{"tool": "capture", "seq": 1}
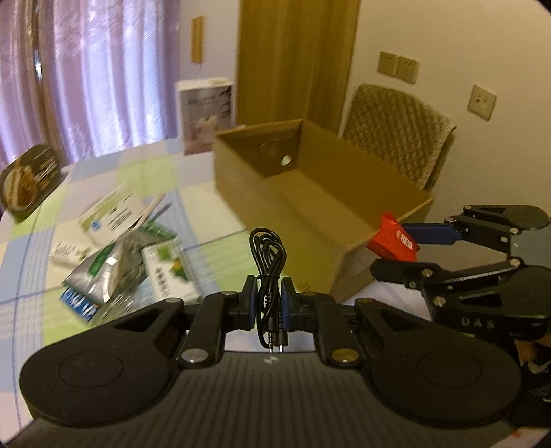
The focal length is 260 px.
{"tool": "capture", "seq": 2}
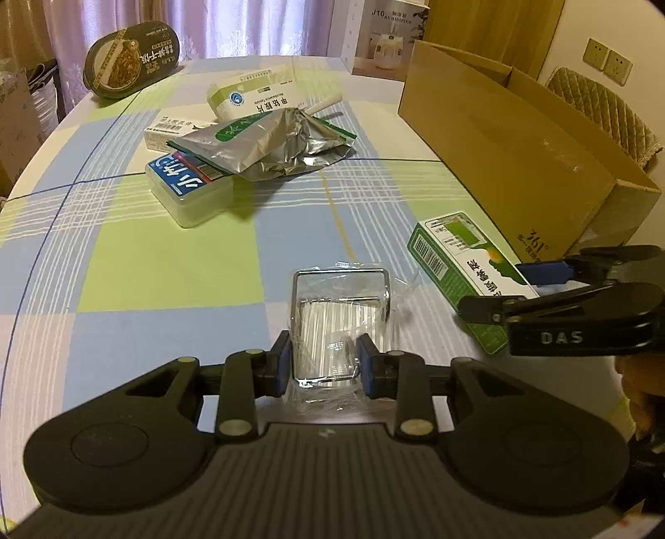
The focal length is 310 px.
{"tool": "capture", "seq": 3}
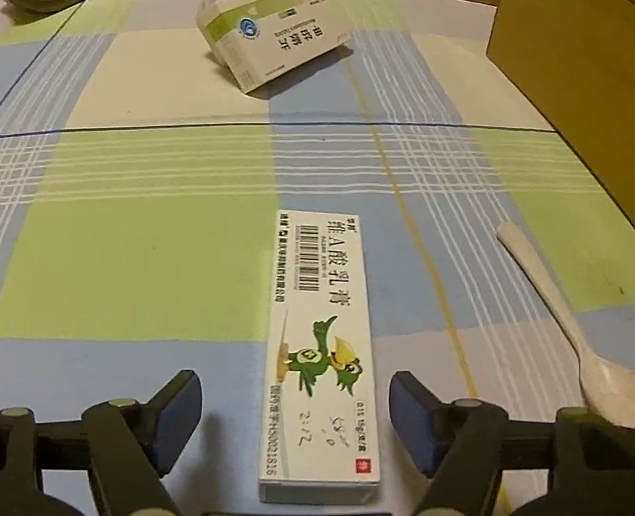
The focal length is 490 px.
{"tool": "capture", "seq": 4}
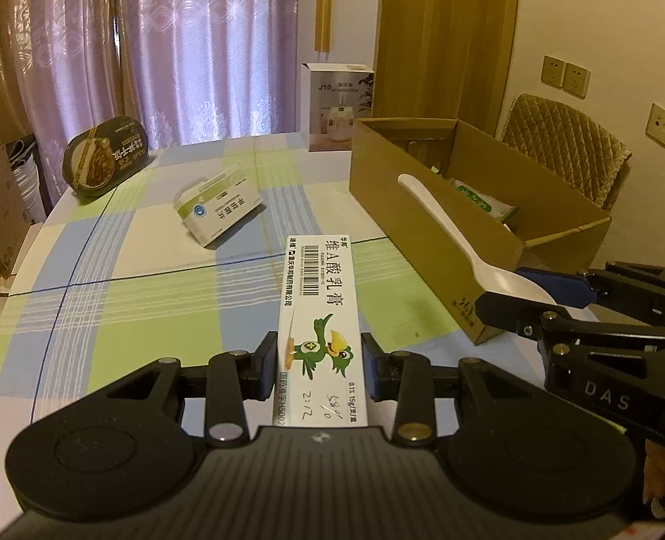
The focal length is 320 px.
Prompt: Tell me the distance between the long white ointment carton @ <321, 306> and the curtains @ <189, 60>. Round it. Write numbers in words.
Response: one hundred fifty-four centimetres

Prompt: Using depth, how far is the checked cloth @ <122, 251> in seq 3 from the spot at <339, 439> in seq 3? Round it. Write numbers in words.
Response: fifteen centimetres

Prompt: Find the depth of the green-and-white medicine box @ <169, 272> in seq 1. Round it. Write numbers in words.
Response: thirty-two centimetres

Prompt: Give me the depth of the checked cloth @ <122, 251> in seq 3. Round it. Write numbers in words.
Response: twenty-four centimetres

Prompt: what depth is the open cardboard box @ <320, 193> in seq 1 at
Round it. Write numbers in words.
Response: fifty-five centimetres

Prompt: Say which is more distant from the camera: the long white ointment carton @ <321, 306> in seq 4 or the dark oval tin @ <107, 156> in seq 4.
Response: the dark oval tin

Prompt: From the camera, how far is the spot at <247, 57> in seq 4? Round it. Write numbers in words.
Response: one hundred twenty-two centimetres

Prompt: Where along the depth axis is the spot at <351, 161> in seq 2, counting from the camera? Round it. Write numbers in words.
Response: thirty-three centimetres

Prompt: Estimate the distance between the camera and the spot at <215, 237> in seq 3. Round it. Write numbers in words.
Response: twenty-five centimetres

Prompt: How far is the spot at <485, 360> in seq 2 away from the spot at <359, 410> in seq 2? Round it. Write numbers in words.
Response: ten centimetres

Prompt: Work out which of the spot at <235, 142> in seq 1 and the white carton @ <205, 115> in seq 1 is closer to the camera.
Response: the spot at <235, 142> in seq 1

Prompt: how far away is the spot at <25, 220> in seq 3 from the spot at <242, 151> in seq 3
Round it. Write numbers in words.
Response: fourteen centimetres

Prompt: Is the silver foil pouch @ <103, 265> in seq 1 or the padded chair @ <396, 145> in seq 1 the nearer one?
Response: the silver foil pouch

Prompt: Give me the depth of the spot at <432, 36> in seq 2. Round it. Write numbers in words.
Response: sixty centimetres

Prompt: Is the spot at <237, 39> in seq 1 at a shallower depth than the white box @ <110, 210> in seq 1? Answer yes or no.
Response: no

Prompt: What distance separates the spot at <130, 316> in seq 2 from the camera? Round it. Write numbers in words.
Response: eighteen centimetres

